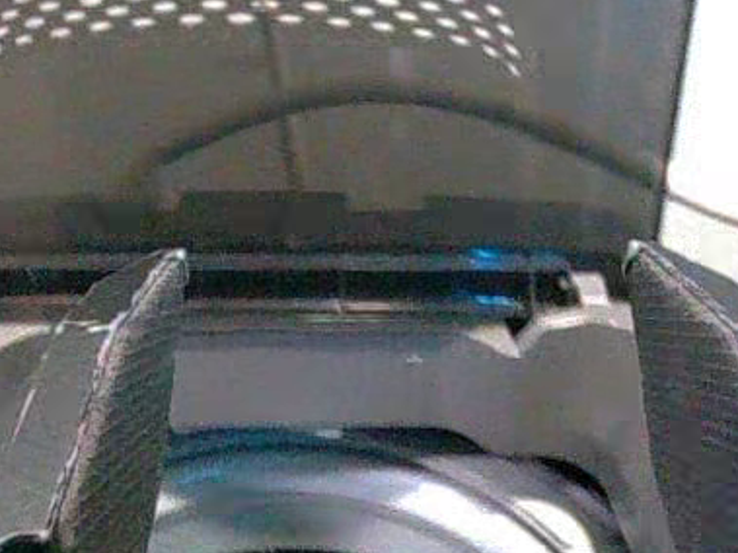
Prompt: depth from camera for pixel x=571, y=516
Answer in millimetres.
Response: 429

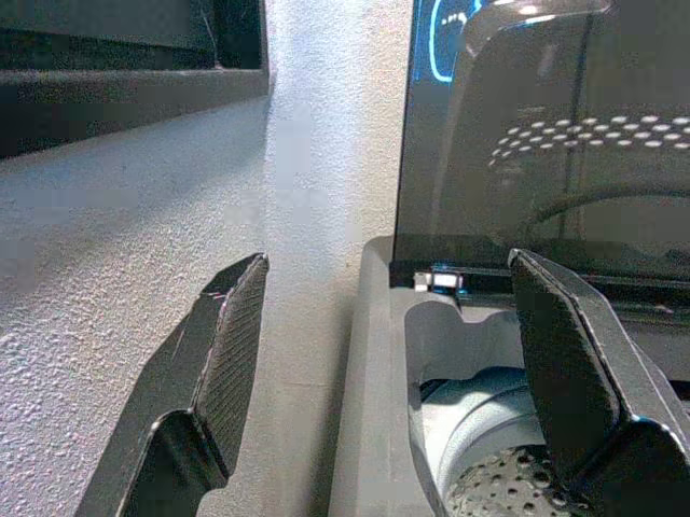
Prompt: depth from camera for pixel x=245, y=112
Answer in millimetres.
Response: 417

